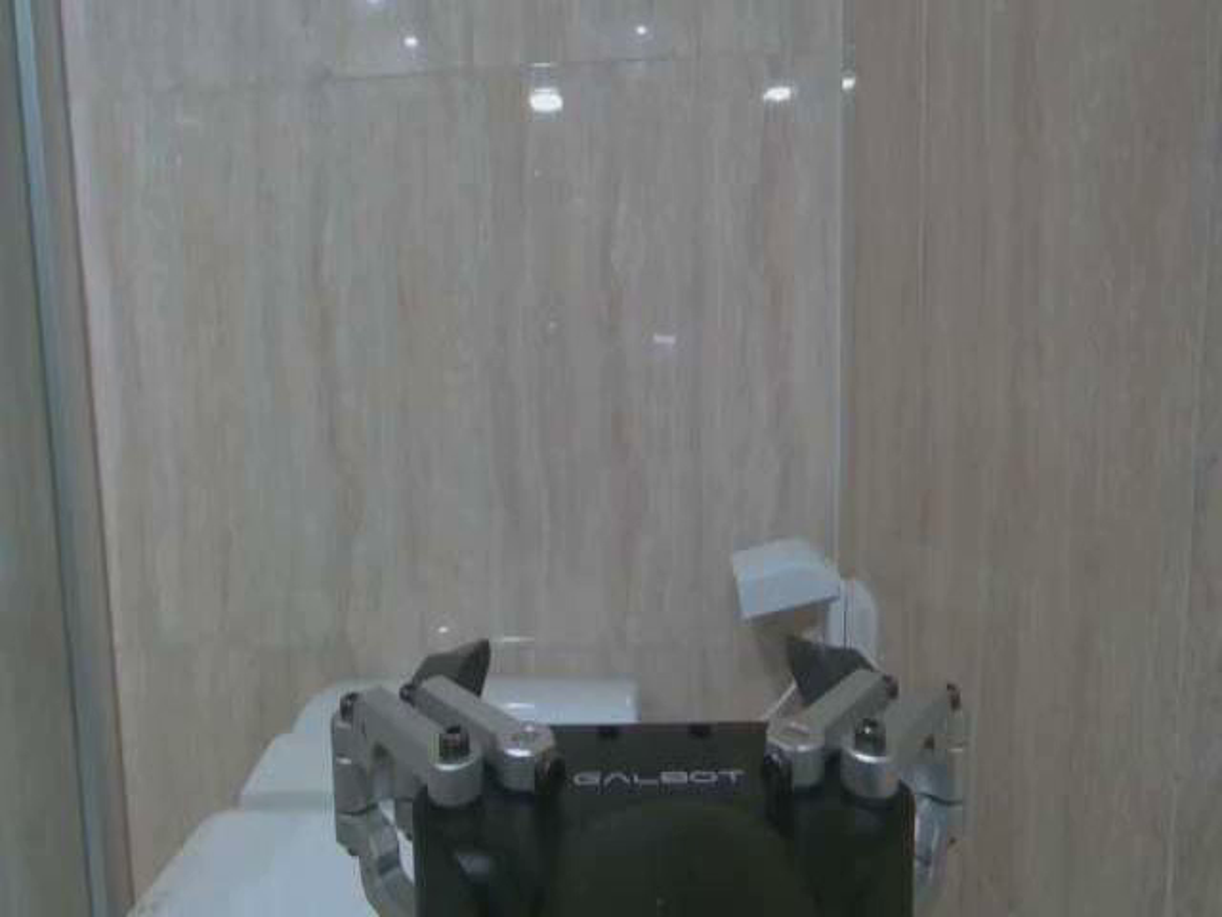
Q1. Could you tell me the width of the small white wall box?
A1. 10 cm

